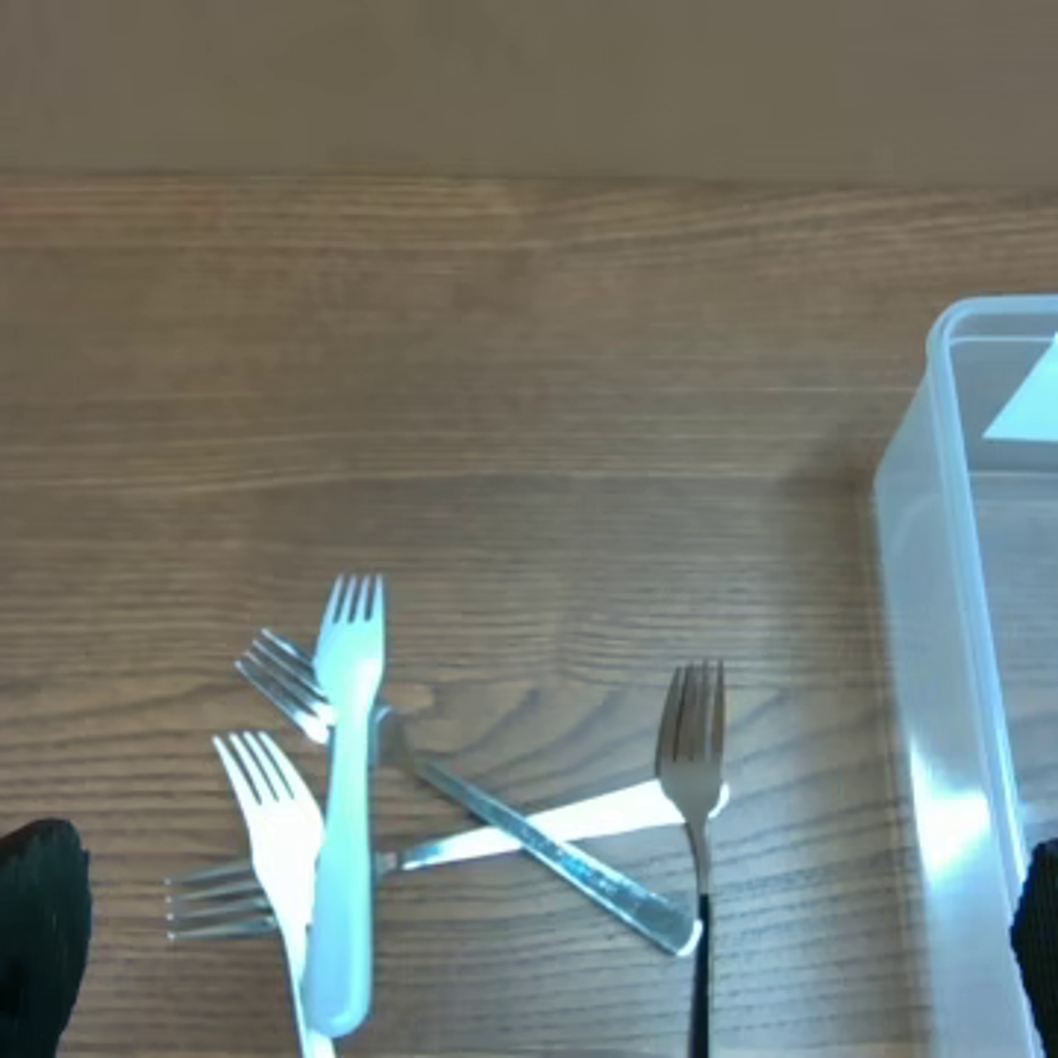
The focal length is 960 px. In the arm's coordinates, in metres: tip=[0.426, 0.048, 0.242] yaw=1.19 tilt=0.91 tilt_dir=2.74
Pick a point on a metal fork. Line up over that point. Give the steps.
Metal fork: pixel (689, 753)
Where the gripper would land: (534, 954)
Gap right in the picture ≈ 0.056 m
Gap up in the picture ≈ 0.069 m
Picture right, in the arm's axes = (cos(yaw), sin(yaw)) = (cos(1.19), sin(1.19)) = (0.372, 0.928)
Picture up, in the arm's axes = (-sin(yaw), cos(yaw)) = (-0.928, 0.372)
Move = gap right × picture right + gap up × picture up = 0.056 × (0.372, 0.928) + 0.069 × (-0.928, 0.372) = (-0.043, 0.078) m
New position = tip + move = (0.426, 0.048) + (-0.043, 0.078) = (0.383, 0.126) m
Length of the move = √((-0.043)² + 0.078²) = 0.089 m
Already lined up (within 0.02 m)? 0.089 ≥ 0.02, so no
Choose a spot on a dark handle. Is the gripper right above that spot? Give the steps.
Dark handle: pixel (703, 959)
Where the gripper would land: (534, 954)
Gap right in the picture ≈ 0.057 m
Gap up in the picture ≈ -0.001 m
Picture right, in the arm's axes = (cos(yaw), sin(yaw)) = (cos(1.19), sin(1.19)) = (0.372, 0.928)
Picture up, in the arm's axes = (-sin(yaw), cos(yaw)) = (-0.928, 0.372)
Move = gap right × picture right + gap up × picture up = 0.057 × (0.372, 0.928) + (-0.001) × (-0.928, 0.372) = (0.022, 0.053) m
New position = tip + move = (0.426, 0.048) + (0.022, 0.053) = (0.448, 0.101) m
Length of the move = √(0.022² + 0.053²) = 0.057 m
Lined up (within 0.02 m)? 0.057 ≥ 0.02, so no
